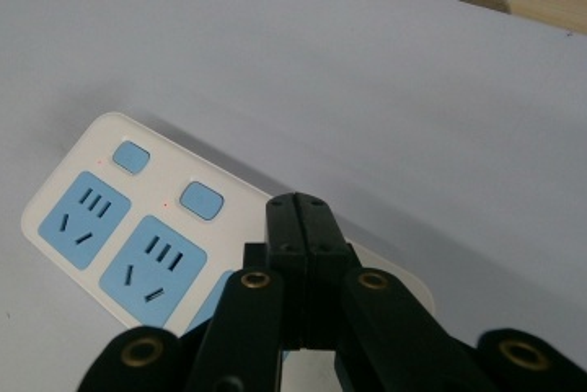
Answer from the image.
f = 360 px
Taking depth into account, the power strip at (141,218) and the button at (201,200) are 2.6 centimetres apart.
The estimated width of the button at (201,200) is 1.2 centimetres.
The camera is separated from the button at (201,200) by 14.1 centimetres.
